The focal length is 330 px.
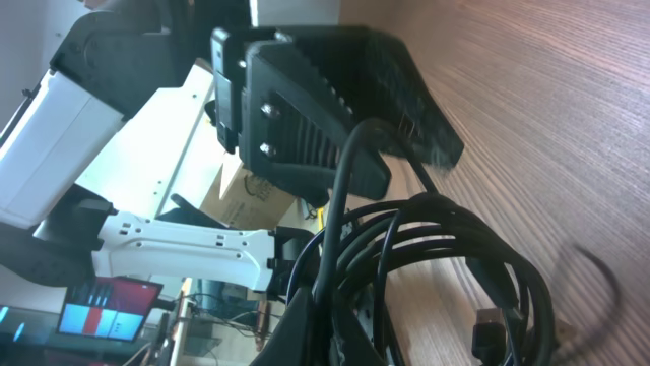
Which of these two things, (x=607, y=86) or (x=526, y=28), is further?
(x=526, y=28)

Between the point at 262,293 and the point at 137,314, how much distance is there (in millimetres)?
1487

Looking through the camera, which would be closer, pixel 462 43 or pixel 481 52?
pixel 481 52

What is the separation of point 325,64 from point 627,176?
27.2 cm

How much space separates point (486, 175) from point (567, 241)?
0.378 feet

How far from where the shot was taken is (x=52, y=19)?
199.4 centimetres

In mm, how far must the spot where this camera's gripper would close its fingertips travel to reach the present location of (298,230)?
361

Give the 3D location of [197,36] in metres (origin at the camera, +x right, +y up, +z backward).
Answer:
(-0.083, 0.098, -0.219)

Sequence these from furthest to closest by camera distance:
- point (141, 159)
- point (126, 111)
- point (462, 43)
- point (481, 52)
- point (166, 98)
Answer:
point (141, 159) > point (166, 98) > point (462, 43) > point (481, 52) > point (126, 111)

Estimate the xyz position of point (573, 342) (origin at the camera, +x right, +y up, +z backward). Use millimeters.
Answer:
(200, -127, -260)

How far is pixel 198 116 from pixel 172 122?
0.676ft

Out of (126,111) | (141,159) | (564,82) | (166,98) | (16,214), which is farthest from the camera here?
(141,159)

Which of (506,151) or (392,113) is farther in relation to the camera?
(506,151)

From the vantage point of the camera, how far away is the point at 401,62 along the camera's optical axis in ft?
0.530

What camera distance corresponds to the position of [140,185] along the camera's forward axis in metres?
2.715

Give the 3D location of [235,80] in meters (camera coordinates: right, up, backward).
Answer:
(-0.041, 0.049, -0.158)

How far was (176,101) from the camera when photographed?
2.452 meters

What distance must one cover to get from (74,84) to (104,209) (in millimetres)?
181

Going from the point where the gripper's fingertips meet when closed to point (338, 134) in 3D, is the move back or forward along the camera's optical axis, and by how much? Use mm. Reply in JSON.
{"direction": "forward", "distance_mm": 31}

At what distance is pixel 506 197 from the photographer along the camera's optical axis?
352 millimetres

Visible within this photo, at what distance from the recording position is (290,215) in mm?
2837

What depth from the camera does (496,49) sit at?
43.8cm

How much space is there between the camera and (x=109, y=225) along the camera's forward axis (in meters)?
0.356

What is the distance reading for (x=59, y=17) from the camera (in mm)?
1994

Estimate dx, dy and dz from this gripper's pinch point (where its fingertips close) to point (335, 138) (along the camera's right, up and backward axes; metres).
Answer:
(0.006, 0.052, -0.034)

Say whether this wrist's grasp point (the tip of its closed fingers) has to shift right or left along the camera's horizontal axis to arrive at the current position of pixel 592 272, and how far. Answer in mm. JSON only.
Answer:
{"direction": "right", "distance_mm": 220}

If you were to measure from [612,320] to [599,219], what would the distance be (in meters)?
0.080
